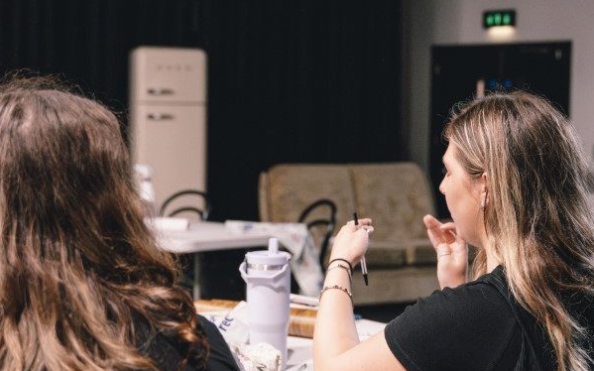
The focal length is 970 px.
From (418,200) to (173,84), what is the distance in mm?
2156

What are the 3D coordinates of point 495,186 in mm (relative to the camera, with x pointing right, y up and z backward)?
(329, -2, -1600)

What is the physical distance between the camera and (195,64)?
309 inches

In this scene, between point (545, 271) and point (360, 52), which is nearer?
point (545, 271)

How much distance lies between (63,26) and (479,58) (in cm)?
411

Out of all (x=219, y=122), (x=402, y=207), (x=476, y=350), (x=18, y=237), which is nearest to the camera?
(x=18, y=237)

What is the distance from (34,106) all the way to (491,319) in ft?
2.51

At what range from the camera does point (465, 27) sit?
32.1ft

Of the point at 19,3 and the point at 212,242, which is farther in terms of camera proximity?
the point at 19,3

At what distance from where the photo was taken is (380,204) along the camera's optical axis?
7421 mm

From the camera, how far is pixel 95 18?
7960 millimetres

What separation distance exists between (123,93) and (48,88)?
23.3 feet

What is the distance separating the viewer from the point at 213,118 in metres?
8.89

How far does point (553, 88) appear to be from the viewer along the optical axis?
920 centimetres

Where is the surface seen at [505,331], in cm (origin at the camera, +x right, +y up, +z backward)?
(32, -23, -149)

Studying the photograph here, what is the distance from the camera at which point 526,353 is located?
58.9 inches

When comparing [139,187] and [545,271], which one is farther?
[545,271]

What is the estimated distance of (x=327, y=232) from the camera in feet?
19.5

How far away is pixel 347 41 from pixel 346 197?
280 cm

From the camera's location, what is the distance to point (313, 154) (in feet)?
31.3

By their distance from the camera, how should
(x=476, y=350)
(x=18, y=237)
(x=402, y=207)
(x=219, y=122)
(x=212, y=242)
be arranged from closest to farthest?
(x=18, y=237) < (x=476, y=350) < (x=212, y=242) < (x=402, y=207) < (x=219, y=122)

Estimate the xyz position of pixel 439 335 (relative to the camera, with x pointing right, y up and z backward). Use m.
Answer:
(0.22, -0.23, -1.48)

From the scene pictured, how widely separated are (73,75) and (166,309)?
702cm
